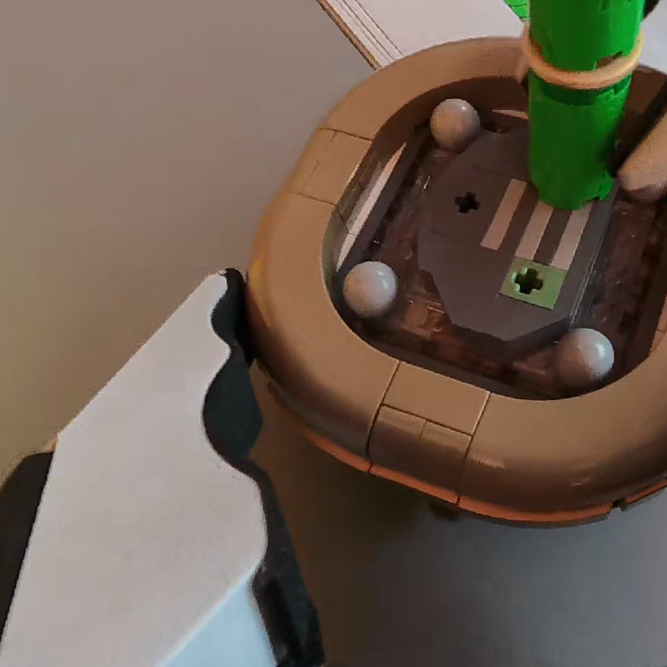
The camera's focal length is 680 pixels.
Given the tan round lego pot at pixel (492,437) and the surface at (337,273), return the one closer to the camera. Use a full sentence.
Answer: In the comparison between the tan round lego pot at pixel (492,437) and the surface at (337,273), the closer to the camera is the tan round lego pot at pixel (492,437).
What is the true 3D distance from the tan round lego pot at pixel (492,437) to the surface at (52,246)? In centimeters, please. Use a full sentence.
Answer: From the tan round lego pot at pixel (492,437) to the surface at (52,246) it is 13.6 cm.
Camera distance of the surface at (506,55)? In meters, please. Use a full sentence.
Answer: Looking through the camera, the surface at (506,55) is about 0.134 m away.
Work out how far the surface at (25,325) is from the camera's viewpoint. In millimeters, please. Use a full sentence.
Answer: The distance between the lens and the surface at (25,325) is 188 mm.
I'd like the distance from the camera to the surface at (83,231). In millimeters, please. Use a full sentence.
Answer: In this image, the depth of the surface at (83,231) is roughly 197 mm.
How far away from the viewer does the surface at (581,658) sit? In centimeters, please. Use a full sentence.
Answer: From the lens, the surface at (581,658) is about 14.2 cm away.
